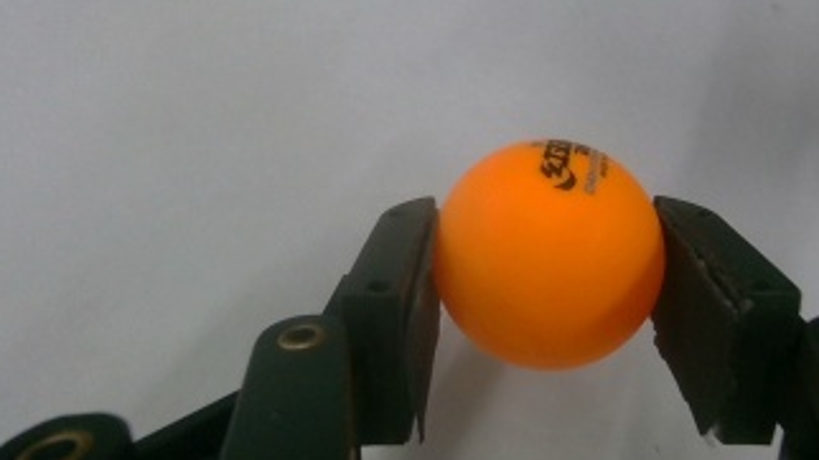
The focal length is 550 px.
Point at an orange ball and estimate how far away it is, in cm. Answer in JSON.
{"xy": [550, 242], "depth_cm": 6.9}
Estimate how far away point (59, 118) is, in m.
0.151
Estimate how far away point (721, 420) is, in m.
0.071
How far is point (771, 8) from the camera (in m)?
0.250
